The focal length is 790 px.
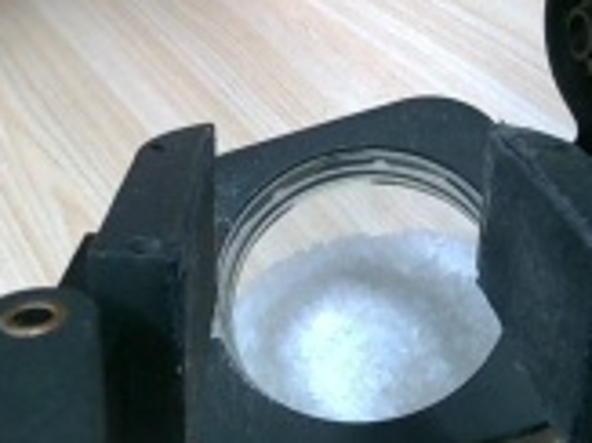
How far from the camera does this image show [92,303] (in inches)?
2.82

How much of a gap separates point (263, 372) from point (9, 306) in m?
0.089

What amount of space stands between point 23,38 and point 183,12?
0.071 metres

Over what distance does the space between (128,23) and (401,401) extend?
22.8 cm

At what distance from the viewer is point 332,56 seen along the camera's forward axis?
0.291 meters

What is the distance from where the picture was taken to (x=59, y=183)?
28.5 centimetres

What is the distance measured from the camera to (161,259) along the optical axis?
7.3cm

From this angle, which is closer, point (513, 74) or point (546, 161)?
point (546, 161)

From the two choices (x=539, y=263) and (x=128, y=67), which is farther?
(x=128, y=67)

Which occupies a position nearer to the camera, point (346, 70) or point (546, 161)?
point (546, 161)

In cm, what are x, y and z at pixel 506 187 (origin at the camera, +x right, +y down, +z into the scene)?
(2.6, -0.4, 9.7)

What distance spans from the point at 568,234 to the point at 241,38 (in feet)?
0.786

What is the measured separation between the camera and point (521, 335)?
96mm

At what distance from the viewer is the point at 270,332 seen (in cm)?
16.0

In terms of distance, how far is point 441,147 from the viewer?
0.163m

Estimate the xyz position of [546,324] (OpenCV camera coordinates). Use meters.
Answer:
(0.027, 0.011, 0.088)

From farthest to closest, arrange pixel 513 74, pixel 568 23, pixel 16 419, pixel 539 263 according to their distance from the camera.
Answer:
pixel 513 74
pixel 568 23
pixel 539 263
pixel 16 419

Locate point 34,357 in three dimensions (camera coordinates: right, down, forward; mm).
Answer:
(-21, 11, 65)

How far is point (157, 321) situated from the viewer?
7.5 centimetres

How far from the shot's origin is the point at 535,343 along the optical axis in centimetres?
9.1

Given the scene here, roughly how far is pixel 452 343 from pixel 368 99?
0.145 metres

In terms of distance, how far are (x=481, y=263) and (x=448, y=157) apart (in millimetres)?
51

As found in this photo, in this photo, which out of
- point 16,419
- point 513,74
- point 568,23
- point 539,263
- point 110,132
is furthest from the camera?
point 110,132
